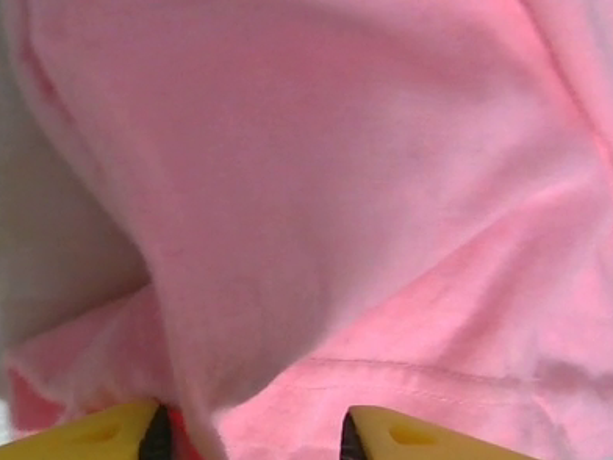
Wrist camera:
camera depth of pixel <144, 32> ... 11.1cm
camera range to pixel <28, 345> ... 11.5cm
pixel <557, 38> distance from lens ... 16.5cm
depth of pixel <308, 155> ... 12.8cm
straight-line distance pixel <144, 32> to pixel <557, 38> ... 11.0cm
pixel <544, 271> camera range ... 18.5cm
